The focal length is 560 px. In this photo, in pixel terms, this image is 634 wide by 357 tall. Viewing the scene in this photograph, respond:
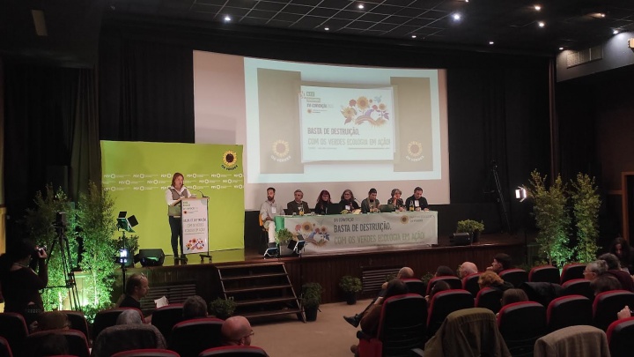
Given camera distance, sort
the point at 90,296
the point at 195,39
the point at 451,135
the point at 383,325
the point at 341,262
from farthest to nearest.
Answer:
the point at 451,135, the point at 195,39, the point at 341,262, the point at 90,296, the point at 383,325

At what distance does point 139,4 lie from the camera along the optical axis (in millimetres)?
8594

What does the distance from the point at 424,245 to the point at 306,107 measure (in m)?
3.45

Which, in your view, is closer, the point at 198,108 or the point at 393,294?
the point at 393,294

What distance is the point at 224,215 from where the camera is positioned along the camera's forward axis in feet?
31.4

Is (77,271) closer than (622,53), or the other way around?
(77,271)

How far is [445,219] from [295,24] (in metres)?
5.14

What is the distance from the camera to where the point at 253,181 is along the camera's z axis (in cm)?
1020

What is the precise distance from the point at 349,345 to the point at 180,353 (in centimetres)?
260

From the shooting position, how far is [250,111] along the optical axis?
33.5 feet

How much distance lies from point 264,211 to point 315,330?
3168 mm

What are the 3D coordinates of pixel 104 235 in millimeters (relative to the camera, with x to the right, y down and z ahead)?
(-2565, 690, 6766)

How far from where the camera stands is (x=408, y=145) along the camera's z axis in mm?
11414

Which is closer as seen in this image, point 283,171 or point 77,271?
point 77,271

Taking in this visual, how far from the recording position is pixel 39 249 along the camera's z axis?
533 centimetres

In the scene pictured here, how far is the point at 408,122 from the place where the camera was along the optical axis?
37.6ft

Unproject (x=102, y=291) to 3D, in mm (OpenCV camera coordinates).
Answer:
(-2603, 1368, 6809)

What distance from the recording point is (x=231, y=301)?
22.9 feet

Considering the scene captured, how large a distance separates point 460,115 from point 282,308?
6633 millimetres

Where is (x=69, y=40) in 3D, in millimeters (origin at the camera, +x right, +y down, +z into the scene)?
(-3002, -1674, 6793)

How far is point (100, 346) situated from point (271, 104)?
7.38 m

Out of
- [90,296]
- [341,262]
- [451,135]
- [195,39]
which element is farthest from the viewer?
[451,135]

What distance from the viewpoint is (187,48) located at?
977 centimetres
